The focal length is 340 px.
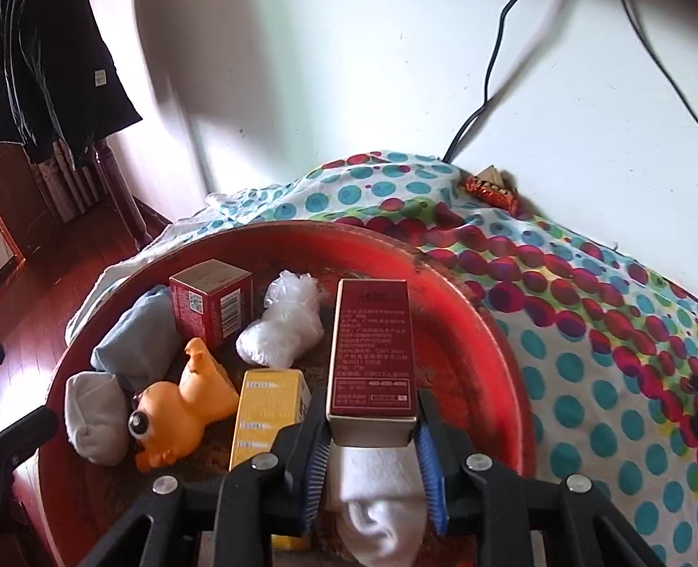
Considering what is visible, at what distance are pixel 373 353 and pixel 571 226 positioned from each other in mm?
327

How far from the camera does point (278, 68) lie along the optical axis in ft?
1.496

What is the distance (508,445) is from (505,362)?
47 millimetres

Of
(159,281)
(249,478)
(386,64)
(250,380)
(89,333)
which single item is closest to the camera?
(249,478)

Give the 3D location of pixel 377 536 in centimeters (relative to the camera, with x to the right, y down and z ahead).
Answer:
(1.0, 10.2, 10.7)

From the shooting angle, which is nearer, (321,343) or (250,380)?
(250,380)

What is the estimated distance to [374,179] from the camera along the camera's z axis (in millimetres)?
347

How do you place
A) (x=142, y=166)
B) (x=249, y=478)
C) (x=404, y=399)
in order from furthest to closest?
(x=142, y=166), (x=404, y=399), (x=249, y=478)

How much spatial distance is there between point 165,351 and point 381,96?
37.6 cm

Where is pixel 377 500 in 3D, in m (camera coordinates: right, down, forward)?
(0.011, 0.088, 0.116)

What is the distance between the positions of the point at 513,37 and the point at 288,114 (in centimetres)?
37.9

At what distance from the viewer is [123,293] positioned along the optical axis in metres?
0.238

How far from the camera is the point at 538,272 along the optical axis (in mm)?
268

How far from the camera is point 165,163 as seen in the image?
1.017 m

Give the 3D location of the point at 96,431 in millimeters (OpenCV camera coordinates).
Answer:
(-155, 85, 146)

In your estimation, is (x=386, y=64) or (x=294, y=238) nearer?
(x=294, y=238)

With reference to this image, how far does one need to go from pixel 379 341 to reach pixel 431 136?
34.2 cm

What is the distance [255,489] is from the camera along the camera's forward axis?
6.4cm

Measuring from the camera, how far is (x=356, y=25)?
1.094ft

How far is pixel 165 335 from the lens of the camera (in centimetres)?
21.7

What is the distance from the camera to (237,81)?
53.4cm

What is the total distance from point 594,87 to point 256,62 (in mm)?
506

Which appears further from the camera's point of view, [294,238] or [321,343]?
[294,238]
